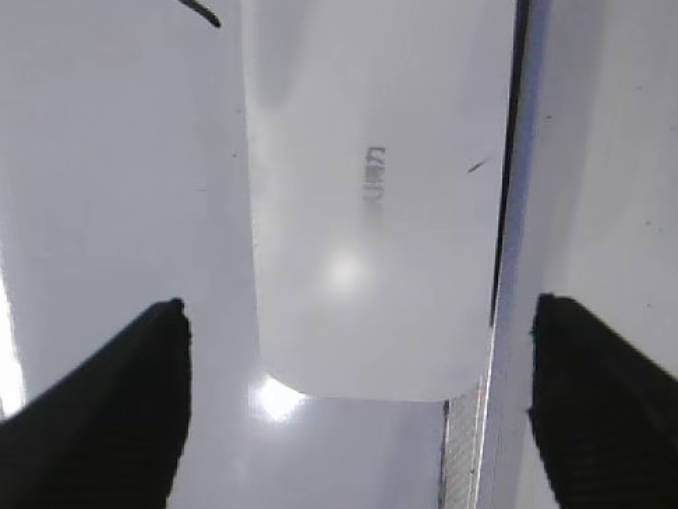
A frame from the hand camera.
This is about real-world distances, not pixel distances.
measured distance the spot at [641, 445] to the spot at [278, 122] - 133 millimetres
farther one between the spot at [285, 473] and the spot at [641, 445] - the spot at [285, 473]
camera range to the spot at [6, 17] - 210 millimetres
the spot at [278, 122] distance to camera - 189 millimetres
